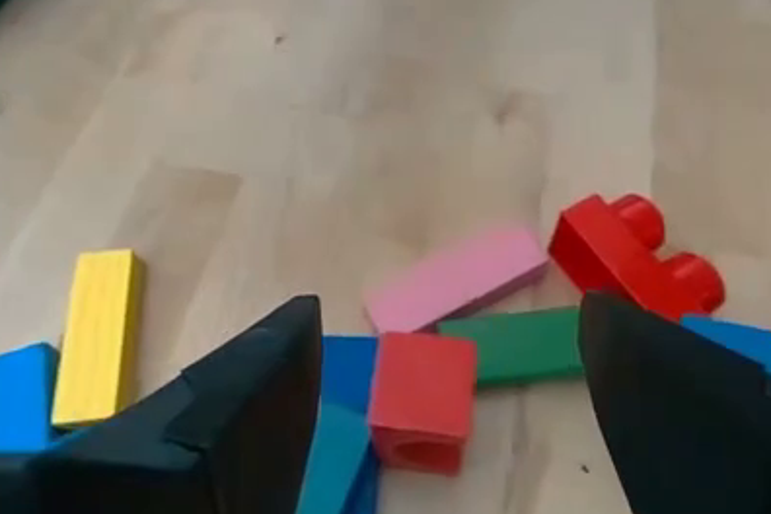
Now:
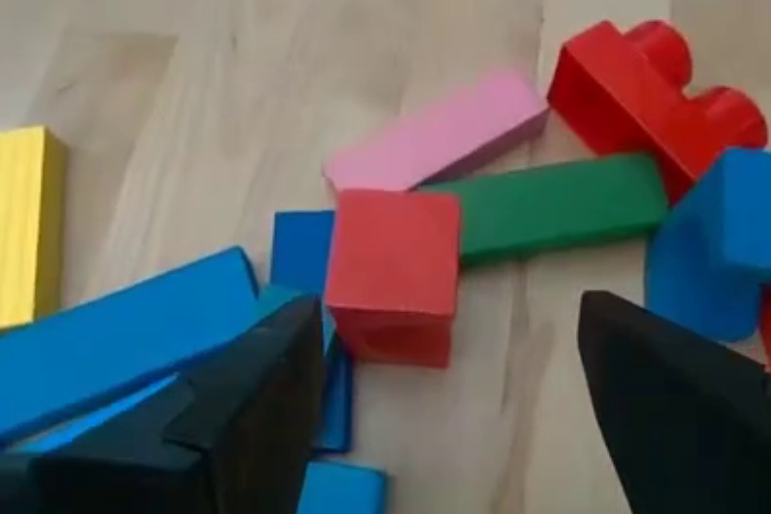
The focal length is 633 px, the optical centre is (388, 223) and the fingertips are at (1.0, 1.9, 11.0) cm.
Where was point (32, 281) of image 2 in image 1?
[115, 382]
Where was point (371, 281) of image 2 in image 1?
[401, 403]
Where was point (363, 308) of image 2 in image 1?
[395, 427]
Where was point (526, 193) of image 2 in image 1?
[528, 332]
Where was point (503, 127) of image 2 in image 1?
[511, 274]
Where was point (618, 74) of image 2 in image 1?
[603, 238]
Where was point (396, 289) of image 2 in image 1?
[421, 411]
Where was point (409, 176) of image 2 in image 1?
[433, 311]
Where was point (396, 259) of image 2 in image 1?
[424, 389]
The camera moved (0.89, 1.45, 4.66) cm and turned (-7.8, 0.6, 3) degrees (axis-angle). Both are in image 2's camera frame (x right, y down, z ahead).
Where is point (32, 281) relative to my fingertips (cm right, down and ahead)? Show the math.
Same point in image 1: (115, 382)
Lens distortion: small
With the camera's turn undone = (115, 382) rotated by (7.8, -0.6, -3) degrees = (121, 307)
Shift in x = 121 - 32 = 89 px
Pixels from centre = 121 - 388 = -267 px
Depth = (focal length × move right - pixels from centre × move ahead) / shift = (633 × 0.89 - (-267) × 4.66) / 89 = (563.37 - (-1244.22)) / 89 = 1807.59 / 89 = 20.3 cm
Right of the camera = (x - centre x) × depth / focal length = (32 - 388) × 20.3 / 633 = -11.4 cm
Down from the camera = (y - centre y) × depth / focal length = (281 - 223) × 20.3 / 633 = 1.9 cm
Offset = (right, down, depth) - fingertips = (-11.4, 1.9, 20.3) - (1.0, 1.9, 11.0) = (-12.4, 0.0, 9.3) cm
Between the fingers? no
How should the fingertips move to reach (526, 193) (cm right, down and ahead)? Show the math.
Same point in image 1: (528, 332)
Lens distortion: small
With the camera's turn undone = (528, 332) rotated by (7.8, -0.6, -3) degrees = (522, 238)
Shift in y = 238 - 193 = 45 px
Pixels from centre = 238 - 223 = 15 px
Depth = (focal length × move down - pixels from centre × move ahead) / shift = (633 × 1.45 - 15 × 4.66) / 45 = (917.85 - 69.9) / 45 = 847.95 / 45 = 18.8 cm
Right of the camera = (x - centre x) × depth / focal length = (526 - 388) × 18.8 / 633 = 4.1 cm
Down from the camera = (y - centre y) × depth / focal length = (193 - 223) × 18.8 / 633 = -0.9 cm
Offset = (right, down, depth) - fingertips = (4.1, -0.9, 18.8) - (1.0, 1.9, 11.0) = (3.1, -2.8, 7.8) cm
Between the fingers? no
